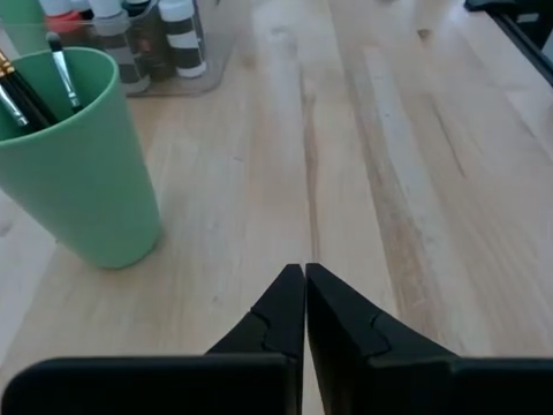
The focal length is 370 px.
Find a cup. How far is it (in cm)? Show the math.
Position in the image: (69, 171)
Endpoints: (22, 205), (121, 91)
Apparent size = √((121 - 22)² + (205 - 91)²) = 151 px
Real size ≈ 7.8 cm
Depth = focal length × real size / apparent size = 370 × 7.8 / 151 = 19.1 cm
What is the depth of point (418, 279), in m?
0.237
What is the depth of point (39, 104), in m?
0.213
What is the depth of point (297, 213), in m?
0.279
